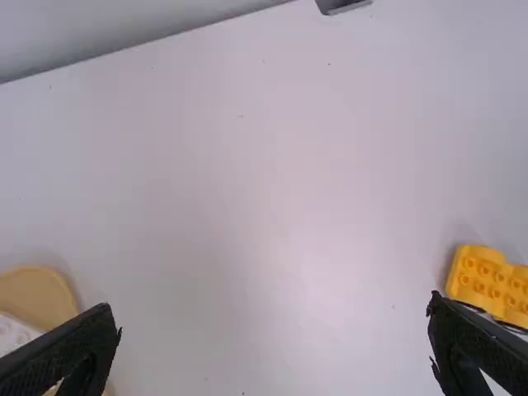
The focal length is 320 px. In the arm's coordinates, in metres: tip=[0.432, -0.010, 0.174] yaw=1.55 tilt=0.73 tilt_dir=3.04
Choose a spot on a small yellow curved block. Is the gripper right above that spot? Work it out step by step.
Small yellow curved block: at (483, 280)
Where the gripper would land: (255, 298)
Offset right in the picture ≈ 0.209 m
Offset up in the picture ≈ 0.013 m
Picture right, in the arm's axes = (cos(yaw), sin(yaw)) = (cos(1.55), sin(1.55)) = (0.021, 1.000)
Picture up, in the arm's axes = (-sin(yaw), cos(yaw)) = (-1.000, 0.021)
Move = offset right · picture right + offset up · picture up = 0.209 · (0.021, 1.000) + 0.013 · (-1.000, 0.021) = (-0.009, 0.209) m
Target = tip + move = (0.432, -0.010) + (-0.009, 0.209) = (0.423, 0.199) m
Length of the move = √((-0.009)² + 0.209²) = 0.209 m
Lined up (within 0.02 m)? 0.209 ≥ 0.02, so no
